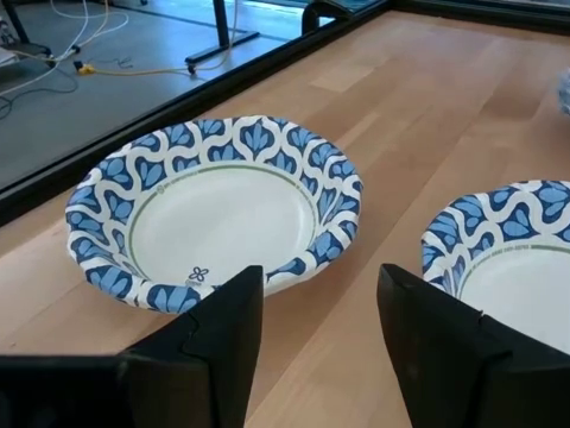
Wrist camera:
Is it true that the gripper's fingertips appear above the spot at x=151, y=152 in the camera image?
no
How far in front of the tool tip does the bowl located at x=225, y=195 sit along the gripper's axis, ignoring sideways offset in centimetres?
about 17.9 cm
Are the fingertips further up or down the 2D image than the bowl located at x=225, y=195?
down
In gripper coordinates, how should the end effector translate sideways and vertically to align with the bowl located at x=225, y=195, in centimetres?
left 5.7 cm, then down 2.7 cm
